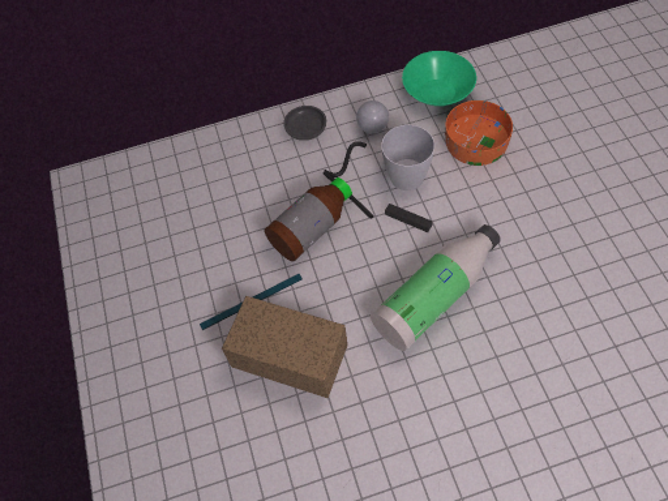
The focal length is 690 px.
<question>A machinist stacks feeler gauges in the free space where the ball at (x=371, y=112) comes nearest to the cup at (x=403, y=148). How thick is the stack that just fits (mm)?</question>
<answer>47 millimetres.</answer>
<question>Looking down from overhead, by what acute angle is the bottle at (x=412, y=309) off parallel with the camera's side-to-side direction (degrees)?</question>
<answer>44°.</answer>
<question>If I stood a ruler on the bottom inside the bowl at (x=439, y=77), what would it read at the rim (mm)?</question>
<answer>30 millimetres.</answer>
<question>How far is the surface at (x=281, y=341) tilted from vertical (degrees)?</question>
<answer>90°.</answer>
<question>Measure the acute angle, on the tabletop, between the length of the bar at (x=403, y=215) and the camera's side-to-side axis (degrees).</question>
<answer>29°.</answer>
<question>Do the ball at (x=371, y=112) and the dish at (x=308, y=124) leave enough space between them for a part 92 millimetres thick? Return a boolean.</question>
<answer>False</answer>
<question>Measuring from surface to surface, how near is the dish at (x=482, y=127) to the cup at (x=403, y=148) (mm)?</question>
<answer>39 millimetres.</answer>
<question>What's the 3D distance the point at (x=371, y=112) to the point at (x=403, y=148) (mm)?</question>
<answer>69 millimetres.</answer>
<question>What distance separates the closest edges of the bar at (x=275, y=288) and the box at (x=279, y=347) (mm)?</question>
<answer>16 millimetres.</answer>
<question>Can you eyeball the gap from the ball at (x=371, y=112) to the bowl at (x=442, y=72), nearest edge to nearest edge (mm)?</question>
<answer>40 millimetres.</answer>
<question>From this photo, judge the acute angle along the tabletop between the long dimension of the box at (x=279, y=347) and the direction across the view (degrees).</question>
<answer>20°.</answer>
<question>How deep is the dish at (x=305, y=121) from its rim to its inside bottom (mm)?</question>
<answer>9 millimetres.</answer>
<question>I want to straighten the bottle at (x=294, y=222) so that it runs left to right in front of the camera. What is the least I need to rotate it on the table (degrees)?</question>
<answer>47°.</answer>
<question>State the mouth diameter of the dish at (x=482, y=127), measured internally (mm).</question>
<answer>88 millimetres.</answer>
